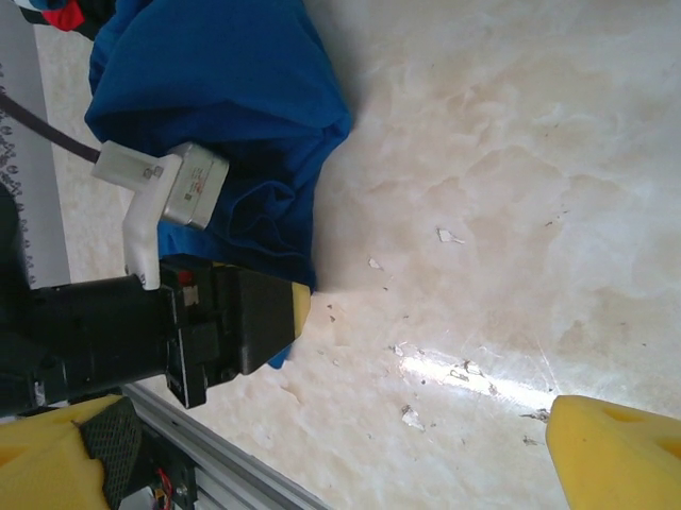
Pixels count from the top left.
How far off is the blue t-shirt at 225,86 from whoever took this picture? (in cm) A rough figure will do. 21
Which one is more in the foreground, pixel 316,230 or pixel 453,413? pixel 453,413
Which object lies further away from the lens, pixel 42,145 or pixel 418,213? pixel 42,145
From the camera, how far is pixel 160,119? (in cm) A rough figure will do. 22
What distance is pixel 604,69 from the camera at? (in cm) A rough figure will do. 16
distance from camera to pixel 183,232? (in cm) A rough figure will do. 27
